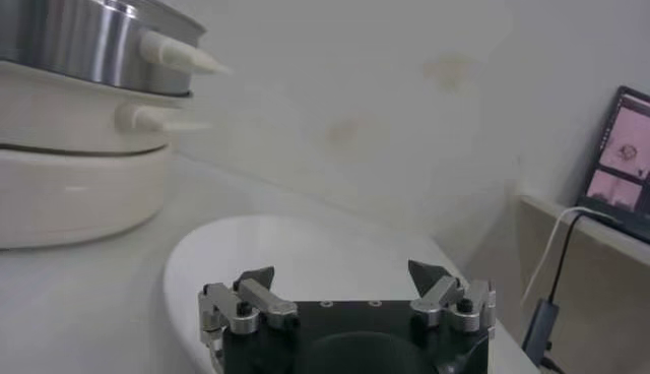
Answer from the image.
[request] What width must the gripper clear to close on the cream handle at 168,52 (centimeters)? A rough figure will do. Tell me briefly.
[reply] The cream handle at 168,52 measures 2 cm across.
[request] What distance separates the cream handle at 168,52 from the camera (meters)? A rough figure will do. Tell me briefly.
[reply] The camera is separated from the cream handle at 168,52 by 0.27 m.
